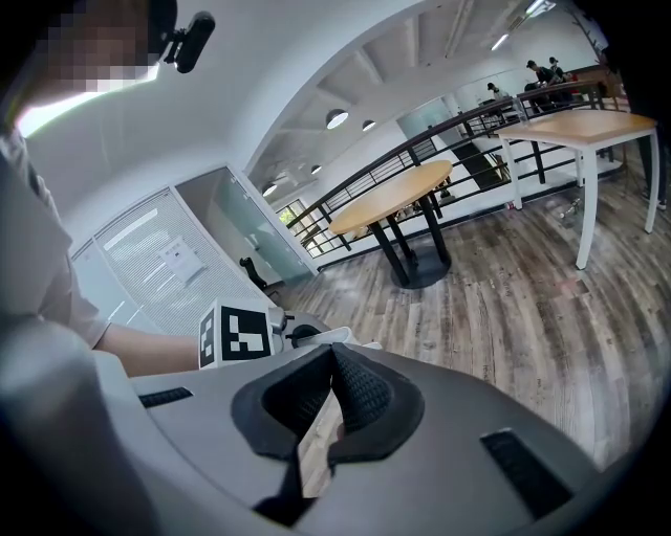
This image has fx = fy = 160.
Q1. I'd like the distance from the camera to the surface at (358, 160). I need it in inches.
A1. 246.6

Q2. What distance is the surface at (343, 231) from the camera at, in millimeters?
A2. 934

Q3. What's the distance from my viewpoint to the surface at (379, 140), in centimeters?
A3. 549.4

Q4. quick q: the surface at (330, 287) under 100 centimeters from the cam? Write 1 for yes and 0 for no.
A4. 0

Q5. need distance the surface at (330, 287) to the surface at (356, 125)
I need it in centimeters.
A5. 663.4

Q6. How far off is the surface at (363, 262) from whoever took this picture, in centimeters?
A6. 208.1

